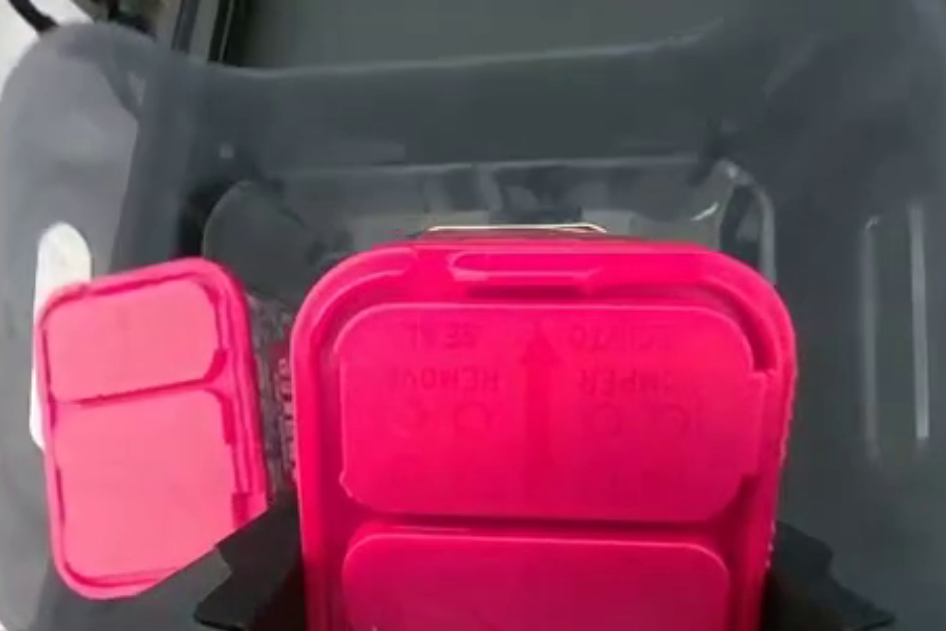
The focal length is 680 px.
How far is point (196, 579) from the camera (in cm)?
6.8
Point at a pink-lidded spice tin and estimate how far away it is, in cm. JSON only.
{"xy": [542, 504], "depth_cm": 6.7}
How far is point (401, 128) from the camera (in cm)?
21.9
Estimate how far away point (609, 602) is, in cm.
6.8
